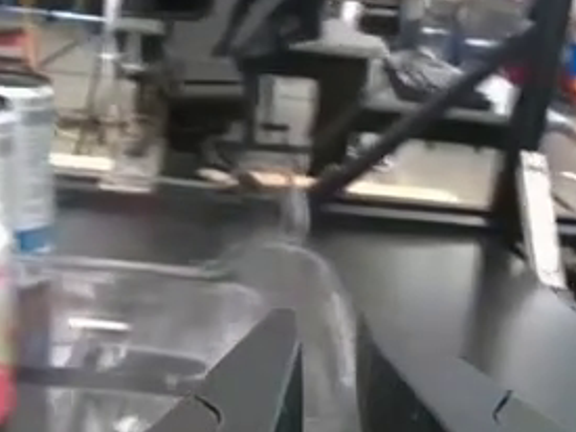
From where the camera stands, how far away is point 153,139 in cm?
69.4

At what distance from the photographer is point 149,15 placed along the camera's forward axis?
1.621ft

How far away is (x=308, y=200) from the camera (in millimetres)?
749

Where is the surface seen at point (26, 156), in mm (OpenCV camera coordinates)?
(-190, -43, 489)

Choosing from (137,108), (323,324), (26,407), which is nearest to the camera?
(26,407)

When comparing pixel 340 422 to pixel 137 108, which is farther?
pixel 137 108

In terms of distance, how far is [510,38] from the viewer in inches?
26.76

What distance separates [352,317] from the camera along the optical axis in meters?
0.547

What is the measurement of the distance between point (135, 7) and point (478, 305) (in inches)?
14.76

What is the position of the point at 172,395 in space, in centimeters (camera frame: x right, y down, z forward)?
(-7.3, 11.3, 42.6)

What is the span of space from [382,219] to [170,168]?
0.798 feet

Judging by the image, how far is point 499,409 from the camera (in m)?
0.069

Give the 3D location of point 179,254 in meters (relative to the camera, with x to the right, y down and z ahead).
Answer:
(-0.098, 0.035, 0.608)

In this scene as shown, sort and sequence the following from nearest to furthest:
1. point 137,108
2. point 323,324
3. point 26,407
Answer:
point 26,407 → point 323,324 → point 137,108

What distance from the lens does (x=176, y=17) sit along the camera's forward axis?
48.2cm

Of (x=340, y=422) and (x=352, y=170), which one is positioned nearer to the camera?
(x=340, y=422)

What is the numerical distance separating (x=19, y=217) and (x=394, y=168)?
1.440 feet

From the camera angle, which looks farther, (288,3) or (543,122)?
(543,122)

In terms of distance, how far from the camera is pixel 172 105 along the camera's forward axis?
2.198 feet

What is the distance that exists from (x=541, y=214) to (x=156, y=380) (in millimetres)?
453

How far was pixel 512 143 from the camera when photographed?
0.747m

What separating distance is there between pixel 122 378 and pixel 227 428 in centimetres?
39.5

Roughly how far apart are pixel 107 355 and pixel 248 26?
23.8cm
